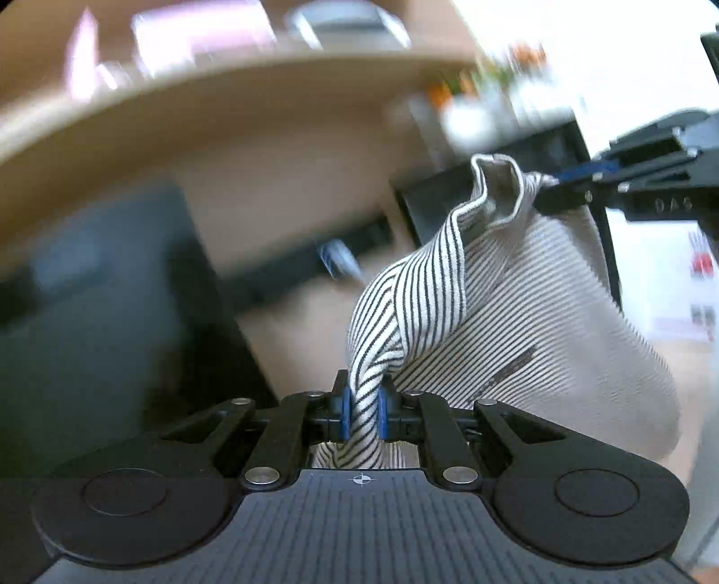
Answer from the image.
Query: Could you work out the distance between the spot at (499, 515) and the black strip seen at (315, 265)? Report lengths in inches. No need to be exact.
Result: Around 20 inches, point to point.
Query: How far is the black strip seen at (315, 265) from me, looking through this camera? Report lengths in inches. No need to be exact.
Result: 21 inches.
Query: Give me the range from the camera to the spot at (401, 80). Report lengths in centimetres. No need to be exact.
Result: I'd say 50 centimetres.
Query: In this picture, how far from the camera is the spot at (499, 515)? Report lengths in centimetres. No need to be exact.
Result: 5 centimetres from the camera.
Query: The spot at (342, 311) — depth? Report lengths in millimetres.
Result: Maybe 589 millimetres.
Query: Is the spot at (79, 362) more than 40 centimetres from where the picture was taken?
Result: No.
